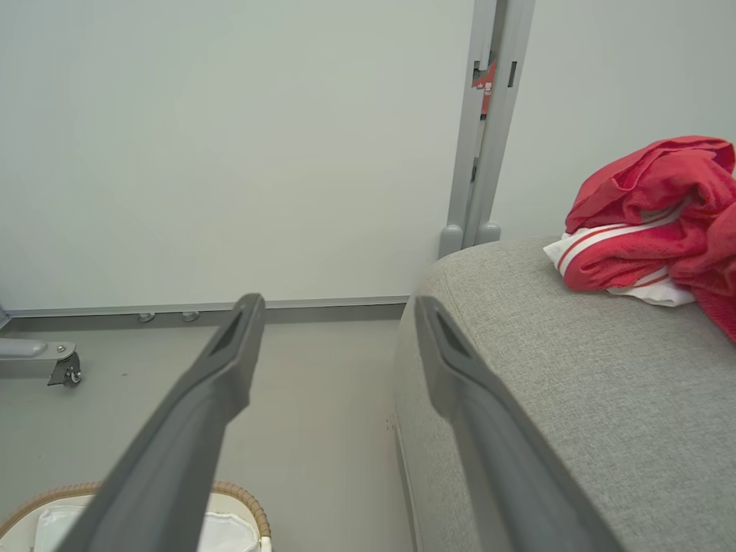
**nearer the camera? the spot at pixel (432,104) or the spot at pixel (478,455)
Return JSON.**
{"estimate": "spot at pixel (478,455)"}

**nearer the camera? the spot at pixel (125,390) or the spot at pixel (465,530)
Return JSON.**
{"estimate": "spot at pixel (465,530)"}

**nearer the camera? the spot at pixel (116,153) or the spot at pixel (248,533)
Return JSON.**
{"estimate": "spot at pixel (248,533)"}

**What is the distance between the camera and the spot at pixel (38,353), in inches? No need to be exact. Return JSON.**
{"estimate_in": 27}

**Roughly how far is the spot at pixel (125,390) from the spot at pixel (478,455) in the actual scene, in inches? No need to be exact. Return JSON.**
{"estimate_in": 33}

